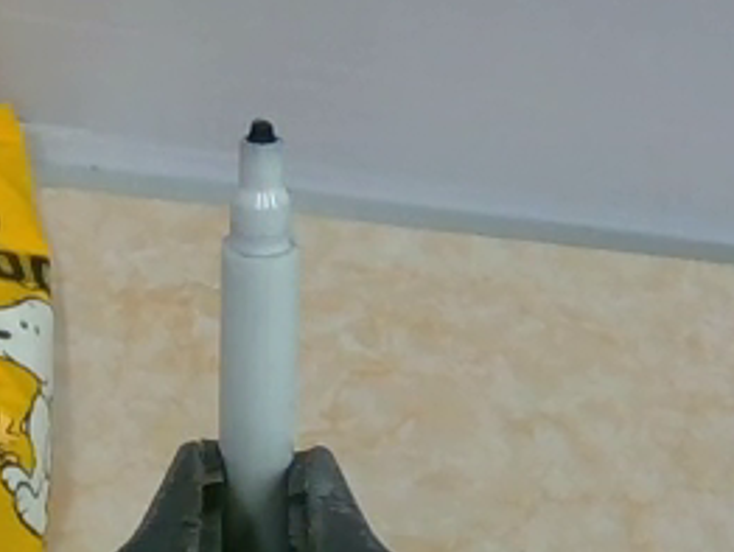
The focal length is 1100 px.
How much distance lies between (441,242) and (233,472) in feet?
2.15

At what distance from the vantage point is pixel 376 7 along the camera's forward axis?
0.67 metres

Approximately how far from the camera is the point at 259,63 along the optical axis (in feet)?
2.24

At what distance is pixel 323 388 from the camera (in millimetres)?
660

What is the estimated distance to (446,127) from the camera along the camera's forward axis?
2.485 feet

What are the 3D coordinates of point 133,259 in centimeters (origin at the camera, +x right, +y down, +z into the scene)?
(-14.5, -1.0, 66.6)

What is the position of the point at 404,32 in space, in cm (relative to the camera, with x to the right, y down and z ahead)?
(2.1, -14.8, 68.4)

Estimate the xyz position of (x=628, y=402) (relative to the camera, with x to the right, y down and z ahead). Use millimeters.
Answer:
(174, 85, 749)

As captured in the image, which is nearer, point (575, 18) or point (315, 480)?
point (315, 480)

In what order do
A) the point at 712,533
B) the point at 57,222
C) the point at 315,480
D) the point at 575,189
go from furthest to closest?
1. the point at 575,189
2. the point at 712,533
3. the point at 57,222
4. the point at 315,480

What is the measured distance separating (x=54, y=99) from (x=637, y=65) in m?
0.38

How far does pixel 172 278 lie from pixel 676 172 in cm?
39.8

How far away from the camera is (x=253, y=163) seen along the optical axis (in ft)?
0.39

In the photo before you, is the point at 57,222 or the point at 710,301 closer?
the point at 57,222

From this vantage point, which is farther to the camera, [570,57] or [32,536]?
[570,57]

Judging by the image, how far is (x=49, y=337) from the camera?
56.3 centimetres

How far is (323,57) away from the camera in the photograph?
688 millimetres

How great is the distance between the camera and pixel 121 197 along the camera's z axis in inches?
27.21

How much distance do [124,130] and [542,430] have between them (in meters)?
0.33

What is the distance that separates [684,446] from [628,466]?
52 millimetres

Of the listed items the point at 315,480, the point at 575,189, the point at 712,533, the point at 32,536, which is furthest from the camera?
the point at 575,189

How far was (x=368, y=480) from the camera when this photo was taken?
2.069 ft
